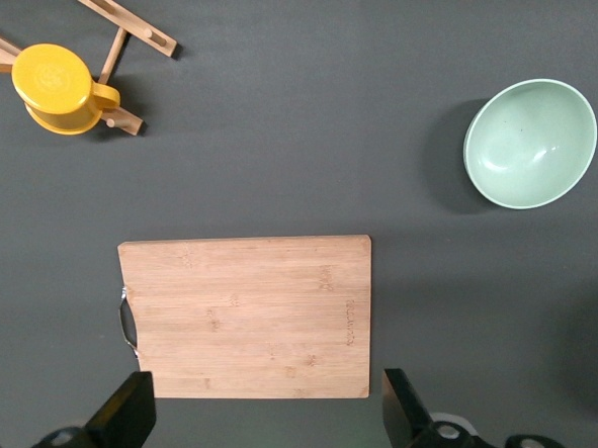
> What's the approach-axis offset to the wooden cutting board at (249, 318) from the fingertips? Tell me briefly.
0.367 metres along the approach axis.
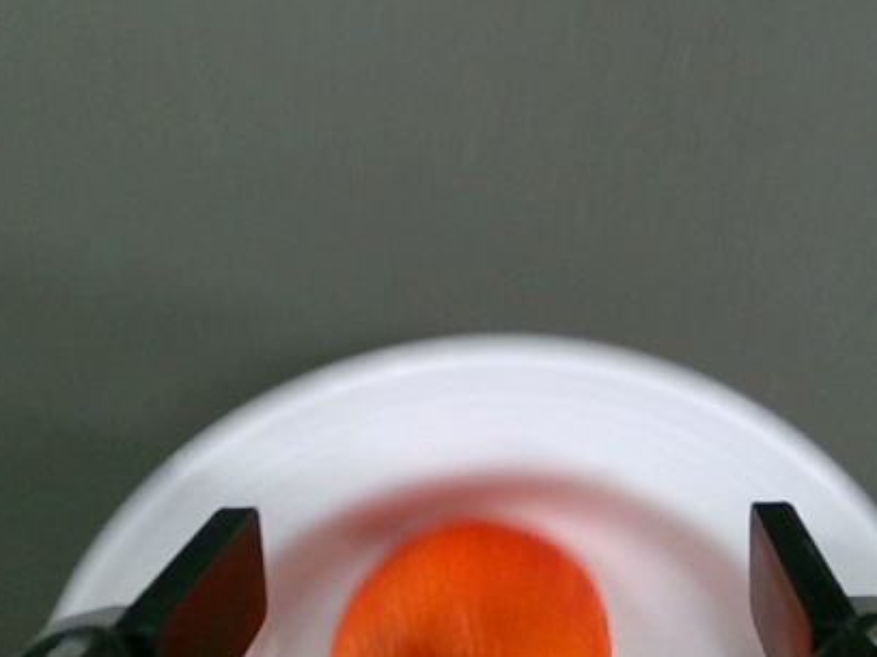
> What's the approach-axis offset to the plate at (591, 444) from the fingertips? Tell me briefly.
0.027 metres along the approach axis.
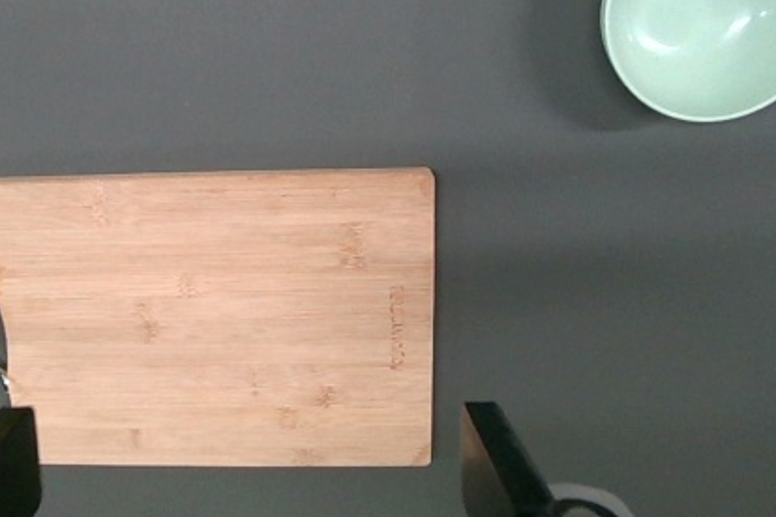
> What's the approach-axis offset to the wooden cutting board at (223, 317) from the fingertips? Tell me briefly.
0.374 metres along the approach axis.
